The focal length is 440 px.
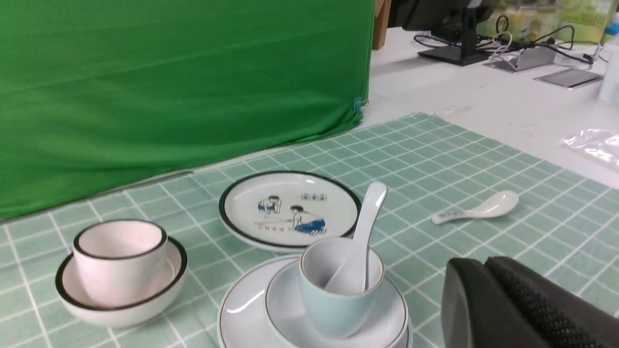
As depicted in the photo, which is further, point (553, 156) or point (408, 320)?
point (553, 156)

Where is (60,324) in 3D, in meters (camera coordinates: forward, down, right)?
(0.409, 0.135, -0.233)

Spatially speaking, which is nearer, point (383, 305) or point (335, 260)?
point (335, 260)

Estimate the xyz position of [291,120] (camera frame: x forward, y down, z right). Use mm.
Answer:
(794, -107, -35)

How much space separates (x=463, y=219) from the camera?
2.028 feet

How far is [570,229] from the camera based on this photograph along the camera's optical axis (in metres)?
0.612

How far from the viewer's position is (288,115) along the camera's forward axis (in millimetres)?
787

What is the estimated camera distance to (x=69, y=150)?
56.3 centimetres

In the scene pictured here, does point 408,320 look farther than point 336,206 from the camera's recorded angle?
No

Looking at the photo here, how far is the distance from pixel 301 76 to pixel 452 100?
0.472 metres

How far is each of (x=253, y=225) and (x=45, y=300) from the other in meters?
0.233

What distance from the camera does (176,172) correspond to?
672mm

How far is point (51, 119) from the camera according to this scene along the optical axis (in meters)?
0.539

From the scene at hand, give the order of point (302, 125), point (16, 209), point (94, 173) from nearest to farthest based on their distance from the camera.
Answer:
point (16, 209) → point (94, 173) → point (302, 125)

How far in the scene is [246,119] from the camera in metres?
0.728

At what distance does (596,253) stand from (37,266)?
671mm

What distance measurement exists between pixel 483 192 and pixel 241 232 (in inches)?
15.58

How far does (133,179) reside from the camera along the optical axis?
63.4 cm

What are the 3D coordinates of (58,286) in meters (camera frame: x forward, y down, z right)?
(0.381, 0.093, -0.219)

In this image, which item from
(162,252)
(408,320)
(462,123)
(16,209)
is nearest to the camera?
(162,252)

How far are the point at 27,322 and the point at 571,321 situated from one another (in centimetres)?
46.3

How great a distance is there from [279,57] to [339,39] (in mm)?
134

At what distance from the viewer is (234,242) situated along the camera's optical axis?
1.746 feet
